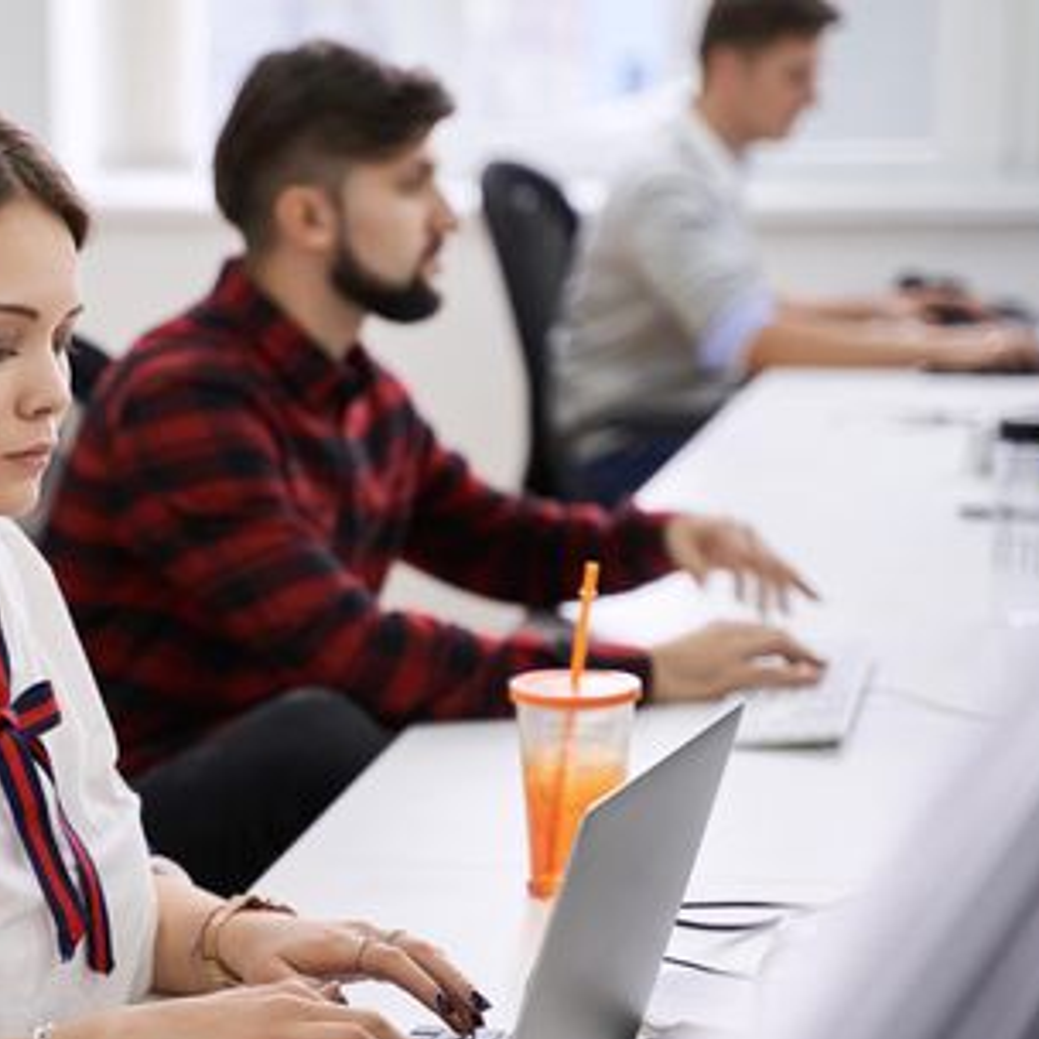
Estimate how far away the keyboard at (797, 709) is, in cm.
239.1
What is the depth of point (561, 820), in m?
2.020
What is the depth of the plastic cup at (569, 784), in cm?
201.4
